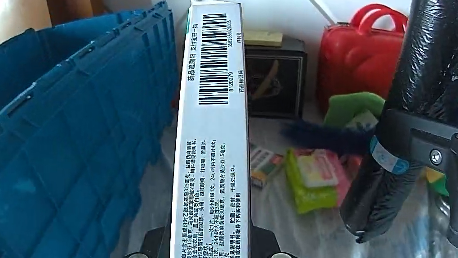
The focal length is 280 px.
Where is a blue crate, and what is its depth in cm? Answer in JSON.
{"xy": [58, 169], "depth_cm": 21.5}
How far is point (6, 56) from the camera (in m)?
0.513
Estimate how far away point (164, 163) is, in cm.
58.0
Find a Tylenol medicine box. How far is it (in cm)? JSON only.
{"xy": [211, 169], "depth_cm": 7.8}
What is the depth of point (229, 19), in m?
0.100
